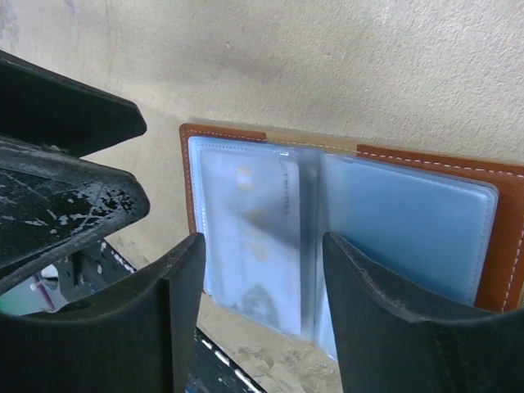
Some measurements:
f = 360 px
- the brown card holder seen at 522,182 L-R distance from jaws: Right by 7.7 cm
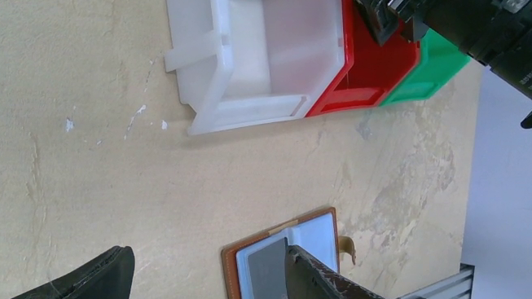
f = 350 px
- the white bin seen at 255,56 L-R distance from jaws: Right by 3.5 cm
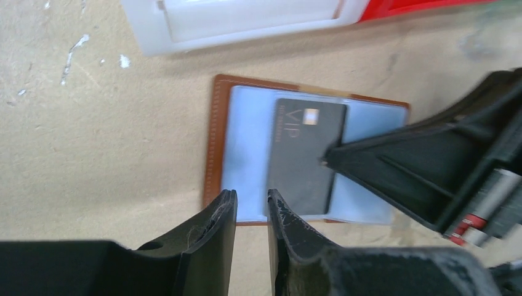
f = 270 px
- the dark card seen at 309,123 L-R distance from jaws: Right by 4.0 cm
